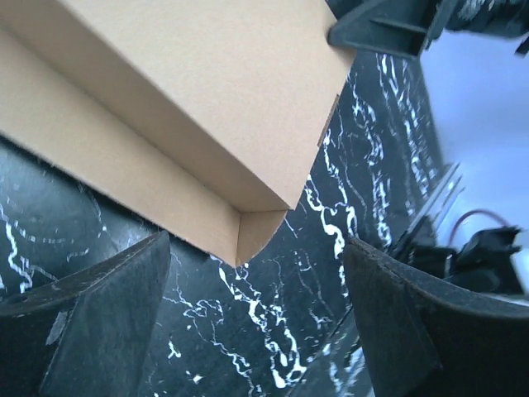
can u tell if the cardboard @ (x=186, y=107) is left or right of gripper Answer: Left
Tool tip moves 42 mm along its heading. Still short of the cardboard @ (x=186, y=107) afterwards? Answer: Yep
